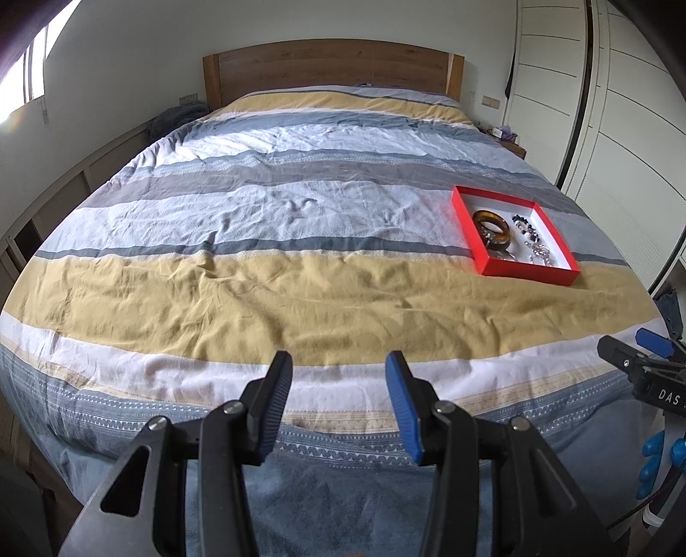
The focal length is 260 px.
Q1. From where this photo was taken, how far away is the spot at pixel (560, 326)? Roughly is fine. Spell it out.
A1. twenty-seven centimetres

Q2. How much farther than the spot at pixel (286, 166) is the spot at pixel (528, 150) from the camera? Roughly is fine. Spell it out.
A2. eighty-two centimetres

Q3. Please estimate how far the spot at pixel (560, 326) lies from the spot at pixel (469, 344). Roughly is fine. Spell it out.
A3. seventeen centimetres

Q4. Is the spot at pixel (469, 344) out past 12 centimetres from the camera? True or false?
A4. true

Q5. How much distance separates the camera from the spot at pixel (383, 64)? Roughly is fine. Spell it out.
A5. one hundred twenty-nine centimetres

Q6. From where the camera sits, does the spot at pixel (246, 181) lie nearer than the spot at pixel (149, 237)? True or false?
A6. false

